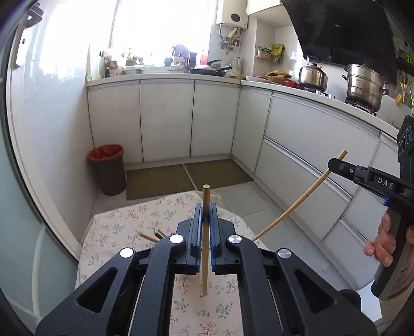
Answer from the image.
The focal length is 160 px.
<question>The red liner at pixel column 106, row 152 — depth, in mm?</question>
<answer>Relative to the camera, the red liner at pixel column 106, row 152 sits at a depth of 983 mm.</answer>
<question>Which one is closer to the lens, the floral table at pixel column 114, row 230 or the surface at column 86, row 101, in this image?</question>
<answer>From the camera's viewpoint, the closer of the floral table at pixel column 114, row 230 and the surface at column 86, row 101 is the floral table at pixel column 114, row 230.</answer>
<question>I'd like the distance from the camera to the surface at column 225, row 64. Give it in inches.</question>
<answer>The z-distance from the camera to the surface at column 225, row 64 is 57 in.</answer>
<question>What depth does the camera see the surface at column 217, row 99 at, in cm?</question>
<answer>From where the picture was taken, the surface at column 217, row 99 is about 118 cm away.</answer>
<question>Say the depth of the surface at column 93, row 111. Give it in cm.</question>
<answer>Looking through the camera, the surface at column 93, row 111 is about 87 cm away.</answer>
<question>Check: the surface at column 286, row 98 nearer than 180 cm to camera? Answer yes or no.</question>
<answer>yes</answer>
